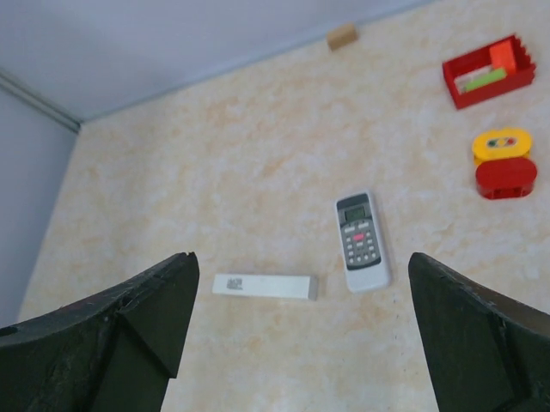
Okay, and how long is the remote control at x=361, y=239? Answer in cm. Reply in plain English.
Judging from the image, the remote control at x=361, y=239 is about 12.9 cm long.
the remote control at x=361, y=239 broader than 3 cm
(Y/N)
Y
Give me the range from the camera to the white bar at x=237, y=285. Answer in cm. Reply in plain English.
The white bar at x=237, y=285 appears at a camera distance of 51.7 cm.
